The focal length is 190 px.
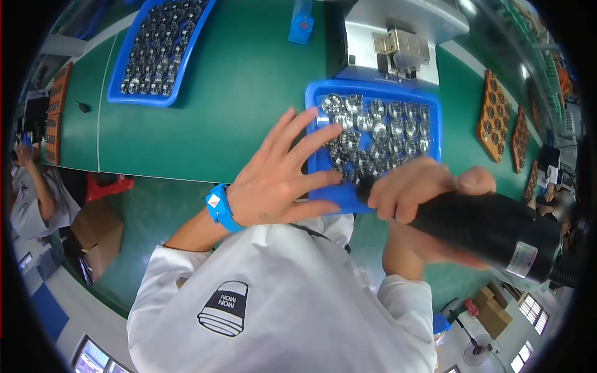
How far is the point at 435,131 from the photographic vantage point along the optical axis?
23.5 cm

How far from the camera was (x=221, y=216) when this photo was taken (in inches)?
8.47

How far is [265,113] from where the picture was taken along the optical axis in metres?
0.233

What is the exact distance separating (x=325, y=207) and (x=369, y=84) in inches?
6.46

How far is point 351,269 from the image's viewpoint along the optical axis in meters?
0.288

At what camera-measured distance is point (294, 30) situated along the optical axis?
18.6 centimetres

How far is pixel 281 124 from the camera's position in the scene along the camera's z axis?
21.2 cm

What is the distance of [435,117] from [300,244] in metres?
0.300

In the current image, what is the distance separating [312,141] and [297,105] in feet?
0.238

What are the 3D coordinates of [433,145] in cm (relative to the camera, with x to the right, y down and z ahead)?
(21.0, -6.1, 24.3)

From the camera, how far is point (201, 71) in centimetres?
19.8

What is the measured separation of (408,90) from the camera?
0.206 meters

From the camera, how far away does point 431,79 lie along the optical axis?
0.513 feet

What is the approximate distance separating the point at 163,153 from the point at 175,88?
95 mm

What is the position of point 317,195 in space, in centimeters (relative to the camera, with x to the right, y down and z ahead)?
(2.2, 1.4, 25.1)

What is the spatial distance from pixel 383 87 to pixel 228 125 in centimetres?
20.9

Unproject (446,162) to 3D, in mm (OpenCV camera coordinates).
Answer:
(238, -35, 242)

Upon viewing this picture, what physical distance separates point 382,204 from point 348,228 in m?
0.368
